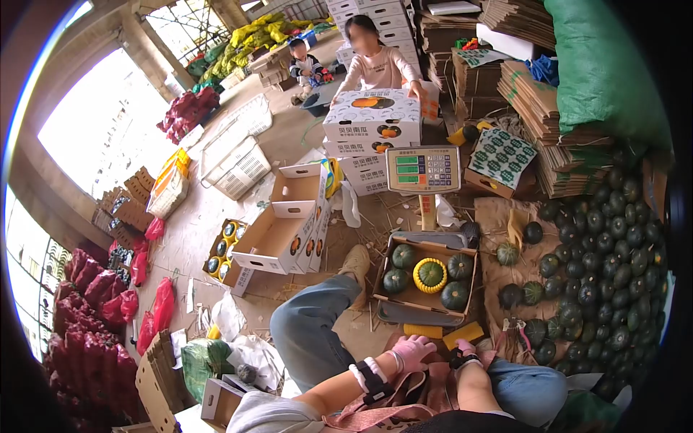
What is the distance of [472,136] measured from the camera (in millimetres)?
811

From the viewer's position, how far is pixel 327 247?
101.2cm

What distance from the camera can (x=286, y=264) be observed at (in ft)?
2.483

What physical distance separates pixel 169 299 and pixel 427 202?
173.2 centimetres

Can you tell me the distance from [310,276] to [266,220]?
1.157ft

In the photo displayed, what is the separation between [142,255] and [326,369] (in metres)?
2.480

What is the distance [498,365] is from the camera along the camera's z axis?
1.248 feet

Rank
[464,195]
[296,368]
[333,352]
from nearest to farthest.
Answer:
[296,368] → [333,352] → [464,195]

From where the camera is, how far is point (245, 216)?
1374 millimetres

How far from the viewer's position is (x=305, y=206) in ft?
3.339

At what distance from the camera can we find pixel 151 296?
1297 mm

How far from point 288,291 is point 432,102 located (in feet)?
4.054

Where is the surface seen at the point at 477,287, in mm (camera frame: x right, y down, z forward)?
(502, 253, 682)

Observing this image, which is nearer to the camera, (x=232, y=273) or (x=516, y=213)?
(x=516, y=213)

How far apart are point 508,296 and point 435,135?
2.882 ft

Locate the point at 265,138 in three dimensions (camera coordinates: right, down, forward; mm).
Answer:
(-738, -779, 1938)

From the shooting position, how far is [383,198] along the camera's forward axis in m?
1.041

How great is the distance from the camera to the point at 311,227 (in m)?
0.922

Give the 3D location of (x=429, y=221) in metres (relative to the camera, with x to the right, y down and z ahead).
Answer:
(0.341, 0.008, 0.816)

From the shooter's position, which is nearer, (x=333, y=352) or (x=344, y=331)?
(x=333, y=352)

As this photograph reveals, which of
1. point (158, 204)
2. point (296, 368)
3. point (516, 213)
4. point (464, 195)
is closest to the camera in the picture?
point (296, 368)

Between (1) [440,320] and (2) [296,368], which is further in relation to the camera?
(1) [440,320]

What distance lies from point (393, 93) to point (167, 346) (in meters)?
1.894
